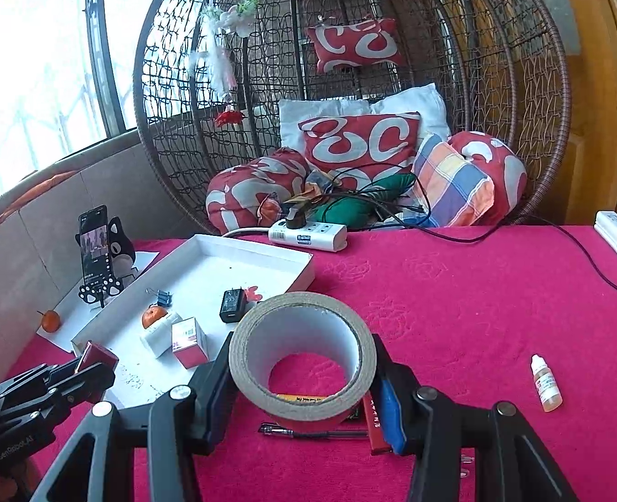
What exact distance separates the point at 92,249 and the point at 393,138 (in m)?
0.83

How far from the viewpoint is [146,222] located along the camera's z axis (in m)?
0.72

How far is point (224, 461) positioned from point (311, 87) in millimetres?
1100

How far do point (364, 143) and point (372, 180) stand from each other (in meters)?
0.12

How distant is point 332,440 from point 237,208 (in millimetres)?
465

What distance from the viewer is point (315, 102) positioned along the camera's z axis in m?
0.90

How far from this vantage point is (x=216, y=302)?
1.250 feet

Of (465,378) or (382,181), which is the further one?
(382,181)

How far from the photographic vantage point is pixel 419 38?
0.70 metres

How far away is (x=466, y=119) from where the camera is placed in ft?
2.25

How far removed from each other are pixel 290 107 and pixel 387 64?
1.309 feet

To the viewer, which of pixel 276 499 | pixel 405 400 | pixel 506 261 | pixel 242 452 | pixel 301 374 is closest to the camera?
pixel 405 400

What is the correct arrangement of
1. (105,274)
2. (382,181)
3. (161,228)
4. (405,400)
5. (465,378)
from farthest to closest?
(161,228), (382,181), (105,274), (465,378), (405,400)

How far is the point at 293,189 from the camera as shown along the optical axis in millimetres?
679

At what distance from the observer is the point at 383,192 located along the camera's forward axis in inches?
25.58

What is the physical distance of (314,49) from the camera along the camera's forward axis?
826mm

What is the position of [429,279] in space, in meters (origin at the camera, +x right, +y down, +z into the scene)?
(0.160, 0.037, 0.346)

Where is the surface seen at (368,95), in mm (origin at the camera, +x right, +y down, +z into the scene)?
(227, -584, 922)

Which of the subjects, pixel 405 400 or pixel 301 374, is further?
pixel 301 374

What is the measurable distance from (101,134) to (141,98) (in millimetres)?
351

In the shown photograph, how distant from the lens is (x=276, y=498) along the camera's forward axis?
157mm

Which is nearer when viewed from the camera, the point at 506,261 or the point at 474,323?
the point at 474,323

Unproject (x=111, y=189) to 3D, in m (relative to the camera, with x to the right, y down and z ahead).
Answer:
(-0.520, -0.171, 0.599)
